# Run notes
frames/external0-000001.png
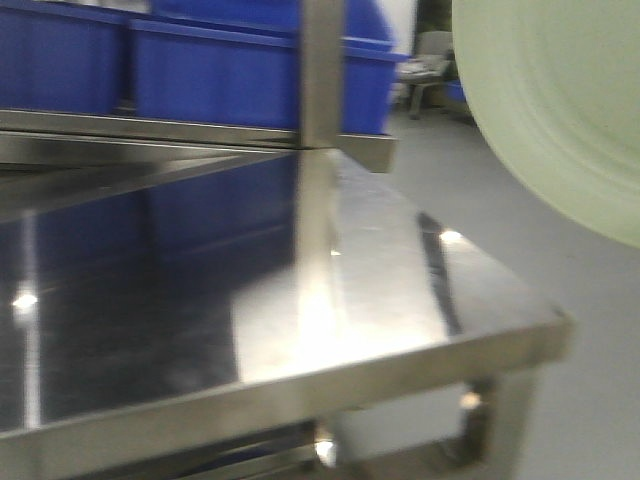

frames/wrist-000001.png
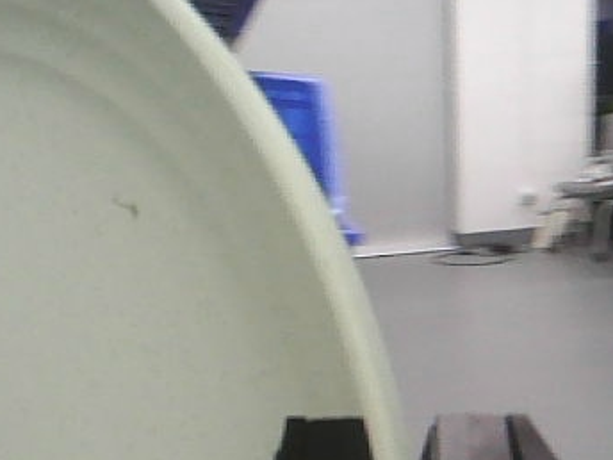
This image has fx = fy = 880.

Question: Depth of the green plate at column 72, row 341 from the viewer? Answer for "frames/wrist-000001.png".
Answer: approximately 15.8 centimeters

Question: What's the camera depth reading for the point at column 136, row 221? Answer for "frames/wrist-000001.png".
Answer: approximately 14.9 centimeters

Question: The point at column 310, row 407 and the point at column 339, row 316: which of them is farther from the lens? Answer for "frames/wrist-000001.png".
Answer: the point at column 310, row 407

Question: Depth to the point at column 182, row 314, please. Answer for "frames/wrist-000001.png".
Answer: approximately 14.6 centimeters

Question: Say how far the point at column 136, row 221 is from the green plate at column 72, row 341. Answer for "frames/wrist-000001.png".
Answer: approximately 2.6 centimeters

